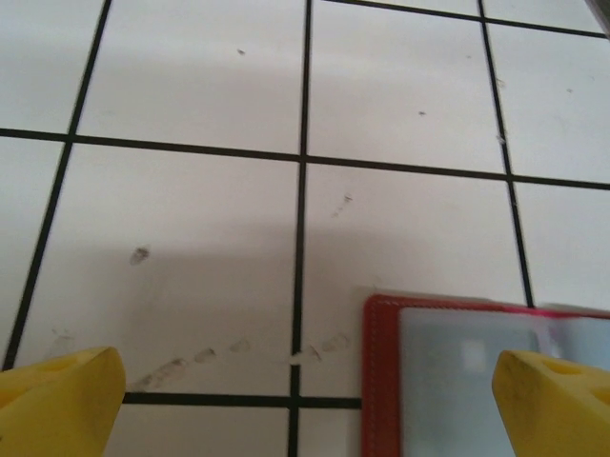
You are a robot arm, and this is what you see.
Q: How far from the surface at (x=141, y=439) is the surface at (x=306, y=398)?
A: Roughly 5.8 cm.
Q: Is the surface at (x=306, y=398) out past 7 cm from the camera?
A: Yes.
Q: Length of the straight line joining the surface at (x=222, y=208) and the surface at (x=526, y=332)?
A: Roughly 13.5 cm.
